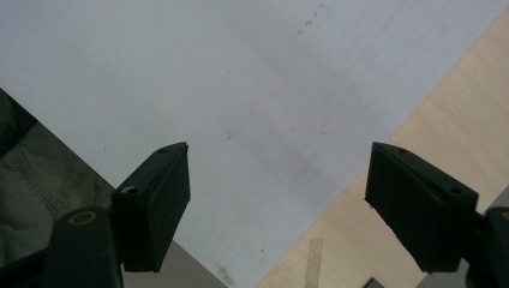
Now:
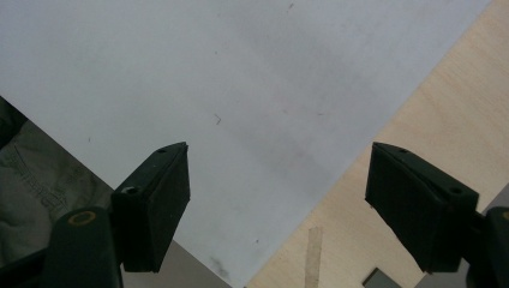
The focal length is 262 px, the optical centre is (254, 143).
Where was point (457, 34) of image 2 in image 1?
[450, 64]
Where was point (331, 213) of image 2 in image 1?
[331, 225]
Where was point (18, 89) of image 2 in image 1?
[38, 99]
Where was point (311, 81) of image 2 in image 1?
[317, 101]
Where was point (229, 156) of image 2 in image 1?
[238, 169]
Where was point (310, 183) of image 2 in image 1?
[313, 196]
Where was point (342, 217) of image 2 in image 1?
[341, 229]
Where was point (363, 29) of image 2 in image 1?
[365, 56]
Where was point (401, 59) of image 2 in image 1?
[399, 85]
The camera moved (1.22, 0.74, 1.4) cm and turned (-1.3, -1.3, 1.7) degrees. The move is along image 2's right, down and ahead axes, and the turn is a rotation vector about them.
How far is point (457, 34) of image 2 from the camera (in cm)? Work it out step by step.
Same point in image 1: (450, 64)
Lens distortion: small
With the camera's turn undone = (450, 64) rotated by (1.3, 1.3, -1.7) degrees = (458, 50)
Parallax in y = 50 - 34 = 16 px
Pixels from centre = 50 - 143 = -93 px
Depth = (focal length × move down - pixels from centre × move ahead) / parallax = (262 × 0.74 - (-93) × 1.4) / 16 = (193.88 - (-130.2)) / 16 = 324.08 / 16 = 20.3 cm
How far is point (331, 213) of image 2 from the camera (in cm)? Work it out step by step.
Same point in image 1: (331, 225)
Lens distortion: small
With the camera's turn undone = (331, 225) rotated by (1.3, 1.3, -1.7) degrees = (339, 217)
Parallax in x = 339 - 331 = 8 px, too small to triangulate
Depth ≈ 23.1 cm
